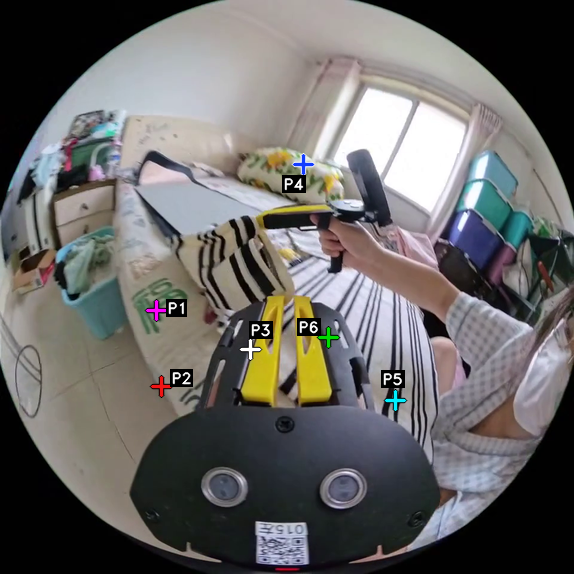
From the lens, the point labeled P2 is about 178 millimetres away.
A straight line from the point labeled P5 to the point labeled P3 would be 284 millimetres long.
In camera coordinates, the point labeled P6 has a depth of 86 millimetres.
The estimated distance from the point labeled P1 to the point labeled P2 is 121 millimetres.
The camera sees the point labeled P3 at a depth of 79 millimetres.
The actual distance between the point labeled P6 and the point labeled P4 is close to 1773 millimetres.
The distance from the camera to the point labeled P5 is 214 millimetres.
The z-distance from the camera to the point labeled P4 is 1333 millimetres.
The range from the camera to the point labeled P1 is 225 millimetres.
